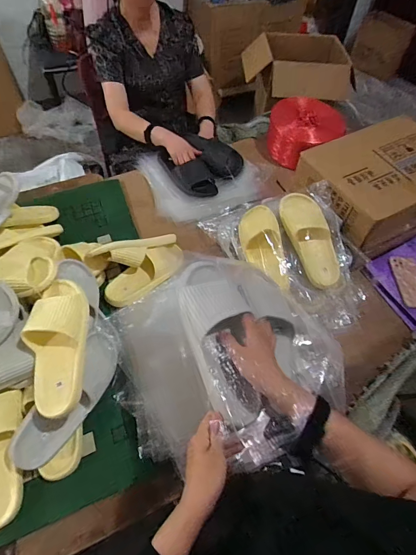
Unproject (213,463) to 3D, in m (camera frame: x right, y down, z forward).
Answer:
(0.008, 0.234, 0.429)

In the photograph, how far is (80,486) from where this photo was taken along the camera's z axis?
67.0 centimetres

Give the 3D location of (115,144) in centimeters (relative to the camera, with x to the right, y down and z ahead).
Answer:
(-35.9, -52.5, 127.2)

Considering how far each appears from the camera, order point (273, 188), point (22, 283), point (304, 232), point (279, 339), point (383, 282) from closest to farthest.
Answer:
point (279, 339) < point (22, 283) < point (304, 232) < point (383, 282) < point (273, 188)

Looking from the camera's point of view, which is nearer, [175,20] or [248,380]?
[248,380]

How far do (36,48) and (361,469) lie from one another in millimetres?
2338

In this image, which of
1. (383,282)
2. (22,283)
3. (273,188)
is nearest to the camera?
(22,283)

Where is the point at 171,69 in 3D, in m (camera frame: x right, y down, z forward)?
(-0.129, -0.745, 1.139)

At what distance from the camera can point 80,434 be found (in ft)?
2.264

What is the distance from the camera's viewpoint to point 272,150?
113.3 centimetres

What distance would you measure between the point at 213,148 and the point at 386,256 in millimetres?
614

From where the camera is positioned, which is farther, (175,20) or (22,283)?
(175,20)

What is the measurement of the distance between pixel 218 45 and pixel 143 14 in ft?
3.241

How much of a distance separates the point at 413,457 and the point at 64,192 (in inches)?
45.82

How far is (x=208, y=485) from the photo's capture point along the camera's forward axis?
41.3cm

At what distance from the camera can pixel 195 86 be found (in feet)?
3.927

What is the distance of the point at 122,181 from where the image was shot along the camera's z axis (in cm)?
105.2

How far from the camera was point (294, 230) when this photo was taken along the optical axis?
774 mm

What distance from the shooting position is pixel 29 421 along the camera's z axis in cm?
63.5

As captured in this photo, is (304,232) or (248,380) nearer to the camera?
(248,380)

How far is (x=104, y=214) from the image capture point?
100.6 centimetres

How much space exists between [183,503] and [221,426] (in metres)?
0.096

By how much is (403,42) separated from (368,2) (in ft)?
1.315
